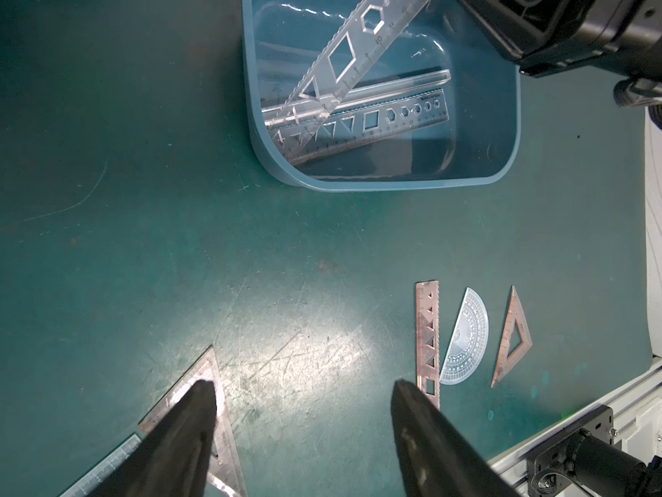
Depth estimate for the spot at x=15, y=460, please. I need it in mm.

About 161 mm.

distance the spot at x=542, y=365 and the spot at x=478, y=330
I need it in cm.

About 14 cm.

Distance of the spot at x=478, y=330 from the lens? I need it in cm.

About 35 cm.

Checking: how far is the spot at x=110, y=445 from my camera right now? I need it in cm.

About 18 cm.

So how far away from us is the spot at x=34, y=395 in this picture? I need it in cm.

About 16 cm.

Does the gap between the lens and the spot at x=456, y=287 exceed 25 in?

No.

